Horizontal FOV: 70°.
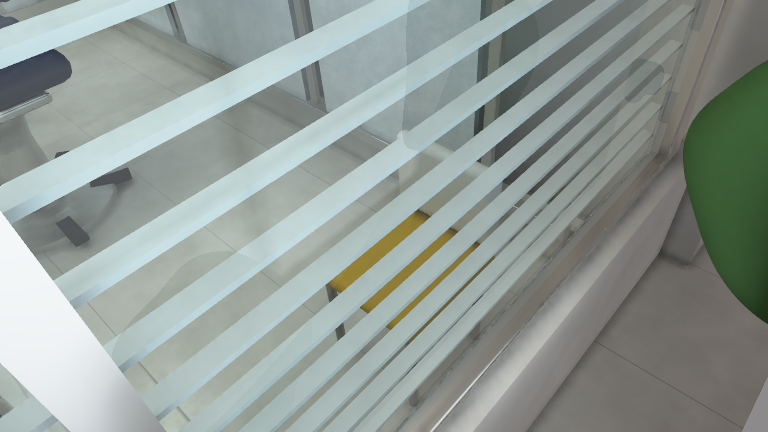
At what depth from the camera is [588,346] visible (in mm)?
2015

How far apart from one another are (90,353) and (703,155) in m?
1.02

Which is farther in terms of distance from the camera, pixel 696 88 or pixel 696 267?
pixel 696 267

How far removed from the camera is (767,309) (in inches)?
40.41

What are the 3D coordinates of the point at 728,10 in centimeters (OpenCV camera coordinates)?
(100.3, -59.8, 158.5)

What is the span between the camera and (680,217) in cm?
217.5

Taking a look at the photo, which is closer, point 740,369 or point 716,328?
point 740,369

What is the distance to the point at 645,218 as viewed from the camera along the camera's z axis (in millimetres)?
1729

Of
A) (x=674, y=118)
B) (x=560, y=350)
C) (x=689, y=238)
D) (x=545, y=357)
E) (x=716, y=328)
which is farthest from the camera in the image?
(x=689, y=238)

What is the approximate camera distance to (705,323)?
2.07 metres

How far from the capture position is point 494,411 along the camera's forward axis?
4.396 ft

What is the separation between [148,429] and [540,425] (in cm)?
155.6

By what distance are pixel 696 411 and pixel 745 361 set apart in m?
0.30

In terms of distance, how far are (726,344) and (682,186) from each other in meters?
0.60

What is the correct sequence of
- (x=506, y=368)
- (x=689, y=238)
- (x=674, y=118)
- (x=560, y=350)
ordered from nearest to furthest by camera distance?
(x=506, y=368), (x=560, y=350), (x=674, y=118), (x=689, y=238)

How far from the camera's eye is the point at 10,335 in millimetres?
406

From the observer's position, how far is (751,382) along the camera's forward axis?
1.89 m

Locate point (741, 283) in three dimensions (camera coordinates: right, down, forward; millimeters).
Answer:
(684, 129, 1042)

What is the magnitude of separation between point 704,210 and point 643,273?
51.85 inches

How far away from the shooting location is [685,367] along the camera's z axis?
1.94 metres

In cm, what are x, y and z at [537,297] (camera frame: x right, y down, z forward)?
(42.2, 22.4, 149.6)

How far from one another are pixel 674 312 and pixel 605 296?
50.7 centimetres

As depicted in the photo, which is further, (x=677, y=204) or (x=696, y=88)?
(x=677, y=204)
